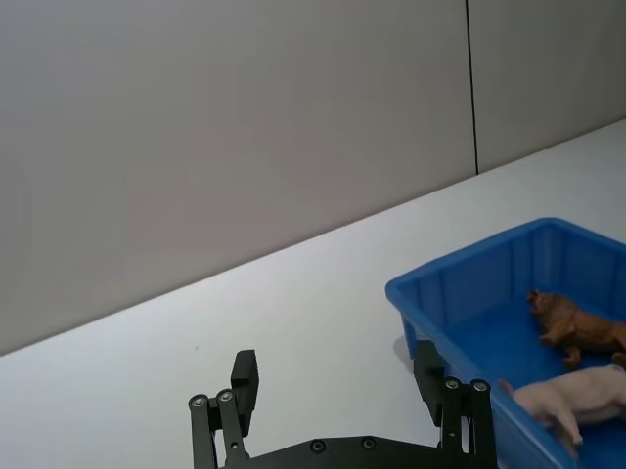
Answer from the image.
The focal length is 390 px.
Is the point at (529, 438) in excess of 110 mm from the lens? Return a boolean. True
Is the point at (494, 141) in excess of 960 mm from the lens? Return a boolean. False
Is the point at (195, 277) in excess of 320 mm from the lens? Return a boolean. True
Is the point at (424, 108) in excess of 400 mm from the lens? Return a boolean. True
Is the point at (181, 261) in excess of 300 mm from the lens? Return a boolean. True
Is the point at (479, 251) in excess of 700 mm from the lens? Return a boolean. False
